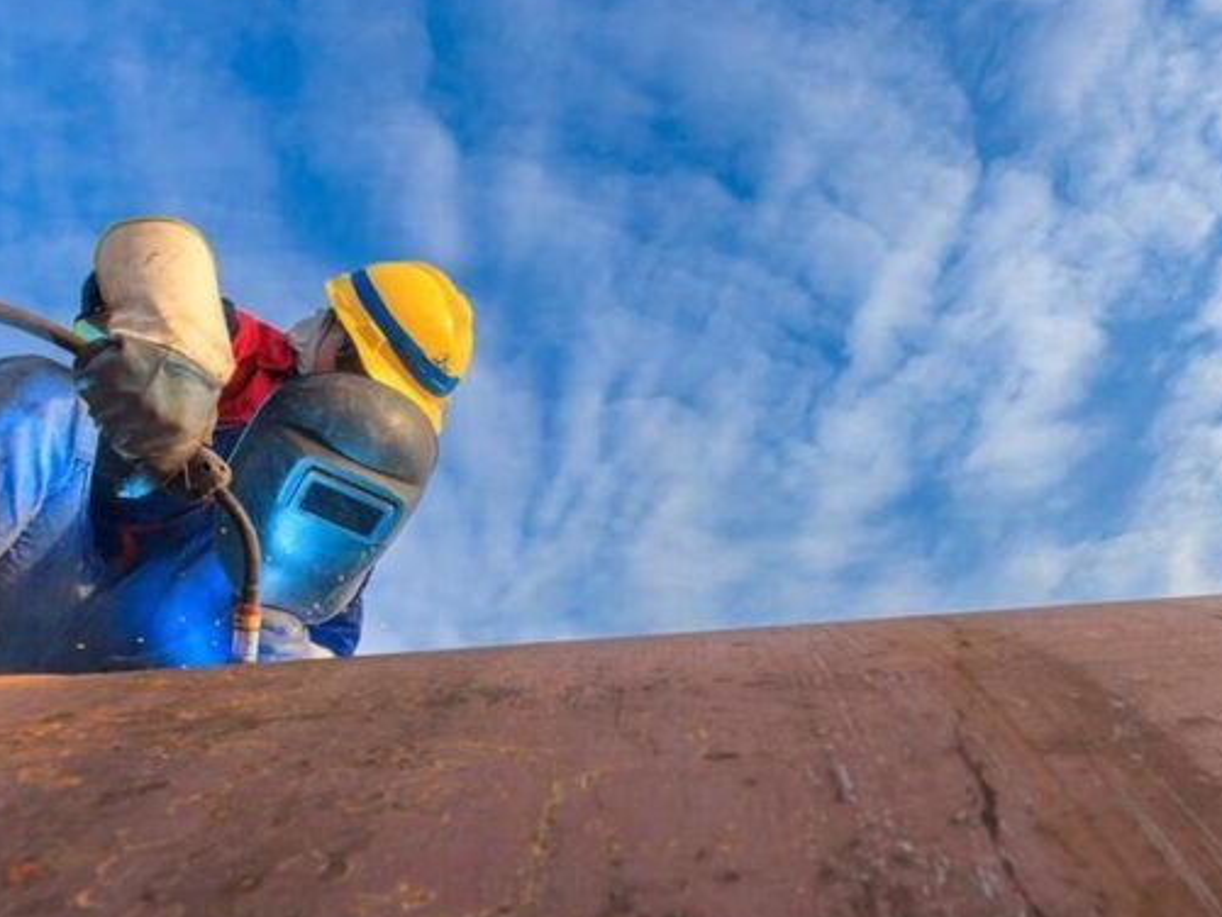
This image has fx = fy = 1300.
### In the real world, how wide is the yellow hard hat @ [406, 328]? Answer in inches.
roughly 8.6 in

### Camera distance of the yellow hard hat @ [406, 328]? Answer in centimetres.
roughly 180.7 cm

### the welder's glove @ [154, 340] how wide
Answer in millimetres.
roughly 152 mm

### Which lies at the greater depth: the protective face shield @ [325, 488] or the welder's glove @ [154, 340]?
the protective face shield

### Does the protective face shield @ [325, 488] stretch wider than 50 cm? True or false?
false

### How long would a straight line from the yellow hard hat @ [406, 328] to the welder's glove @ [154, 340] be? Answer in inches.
roughly 21.7 in

